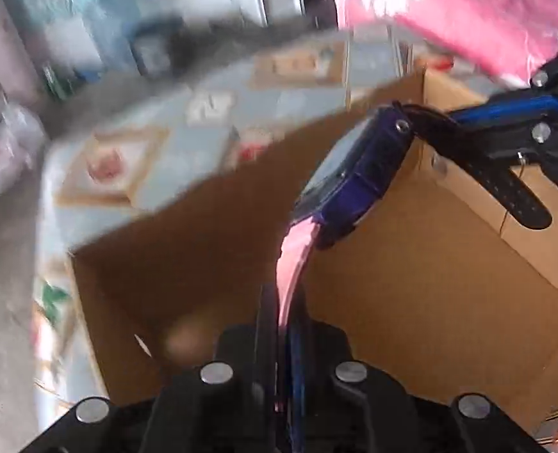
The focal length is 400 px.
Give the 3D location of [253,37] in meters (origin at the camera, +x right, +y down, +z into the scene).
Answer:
(-0.117, -0.870, 1.665)

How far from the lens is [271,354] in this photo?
0.091 meters

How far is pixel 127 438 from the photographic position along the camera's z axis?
2.79 inches

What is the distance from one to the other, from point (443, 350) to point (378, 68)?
0.371 meters

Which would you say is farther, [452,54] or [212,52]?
[212,52]

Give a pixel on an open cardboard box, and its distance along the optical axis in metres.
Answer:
(434,302), 0.262 metres

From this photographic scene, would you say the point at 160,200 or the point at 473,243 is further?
the point at 160,200

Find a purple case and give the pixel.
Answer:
(355, 181)

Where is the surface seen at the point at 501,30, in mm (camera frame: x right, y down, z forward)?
(332, -285, 463)

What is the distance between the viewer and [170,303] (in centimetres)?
27.7

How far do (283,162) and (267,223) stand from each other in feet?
0.155

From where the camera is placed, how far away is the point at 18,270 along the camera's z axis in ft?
3.207

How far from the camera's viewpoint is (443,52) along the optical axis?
0.473 meters

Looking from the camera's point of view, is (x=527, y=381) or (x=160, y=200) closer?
(x=527, y=381)

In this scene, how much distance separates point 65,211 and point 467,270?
40.1 cm

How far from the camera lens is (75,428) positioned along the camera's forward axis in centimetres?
6.3

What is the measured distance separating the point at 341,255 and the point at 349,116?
10.5cm

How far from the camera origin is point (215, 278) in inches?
11.31

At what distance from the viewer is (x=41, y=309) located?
1.044 feet
